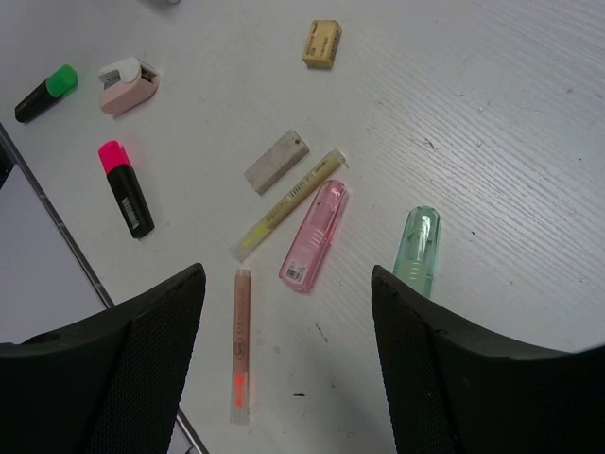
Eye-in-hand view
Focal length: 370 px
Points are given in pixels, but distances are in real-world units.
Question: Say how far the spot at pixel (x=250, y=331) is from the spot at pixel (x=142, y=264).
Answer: 13.6 centimeters

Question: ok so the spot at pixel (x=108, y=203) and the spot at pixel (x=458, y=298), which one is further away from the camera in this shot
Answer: The spot at pixel (x=108, y=203)

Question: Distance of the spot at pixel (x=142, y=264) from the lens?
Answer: 35.6 centimeters

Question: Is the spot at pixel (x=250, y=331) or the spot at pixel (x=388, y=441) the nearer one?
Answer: The spot at pixel (x=388, y=441)

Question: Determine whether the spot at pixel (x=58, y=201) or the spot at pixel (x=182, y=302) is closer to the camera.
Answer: The spot at pixel (x=182, y=302)

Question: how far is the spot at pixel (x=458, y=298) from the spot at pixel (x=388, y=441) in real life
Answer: 10.6 centimeters

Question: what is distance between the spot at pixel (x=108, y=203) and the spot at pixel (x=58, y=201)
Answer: 8.6 centimeters

